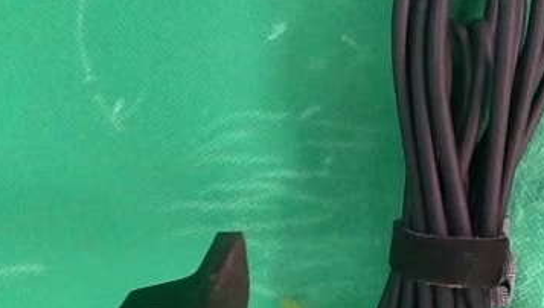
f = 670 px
Tell me how far it is between pixel (474, 256) and pixel (0, 90).
A. 10.0 inches
B. 36.4 inches
C. 5.2 inches
D. 19.1 inches
C
Measure how much further back pixel (377, 238) is relative to pixel (474, 256).
A. 2.3 inches
B. 0.4 inches
C. 0.7 inches
D. 1.2 inches
D
How far into the scene is pixel (133, 173), counting from the camera?
A. 11.6 inches
B. 7.4 inches
C. 3.1 inches
D. 4.8 inches
B
From this vantage point, how far off is pixel (0, 90)?
A. 34.2 inches
B. 16.2 inches
C. 7.7 inches
D. 72.3 inches
C
the depth at pixel (528, 264)?
A. 3.4 inches
B. 24.3 inches
C. 12.6 inches
D. 6.5 inches
D
How far is it from pixel (528, 264) over to pixel (523, 43)?
A. 1.1 inches
B. 0.2 inches
C. 0.5 inches
D. 2.3 inches
D
depth from camera for pixel (523, 43)
A. 23.0 inches
B. 11.5 inches
C. 2.9 inches
D. 5.7 inches
D
Please estimate how far pixel (52, 203) lies from pixel (133, 173).
A. 1.0 inches
B. 1.8 inches
A
